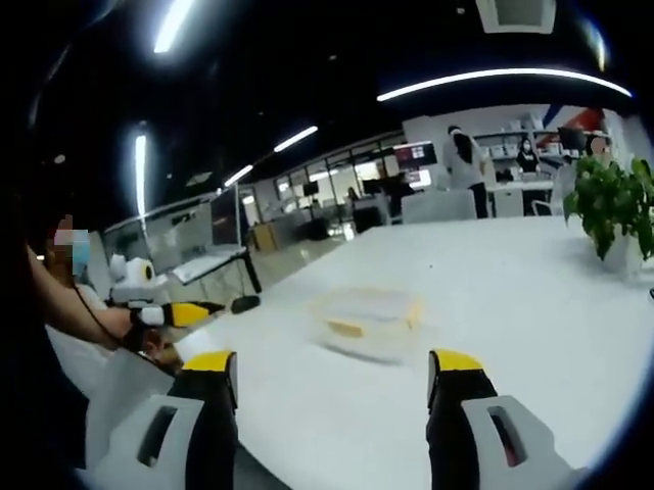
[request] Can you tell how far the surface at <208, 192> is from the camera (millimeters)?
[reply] Roughly 5045 millimeters
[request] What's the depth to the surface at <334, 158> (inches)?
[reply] Roughly 220.8 inches
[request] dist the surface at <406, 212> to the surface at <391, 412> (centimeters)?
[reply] Roughly 118.6 centimeters
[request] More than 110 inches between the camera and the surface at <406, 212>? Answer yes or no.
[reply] No
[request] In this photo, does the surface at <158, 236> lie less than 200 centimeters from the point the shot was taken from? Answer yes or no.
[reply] No
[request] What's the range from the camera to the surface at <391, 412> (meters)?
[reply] Roughly 0.206 meters
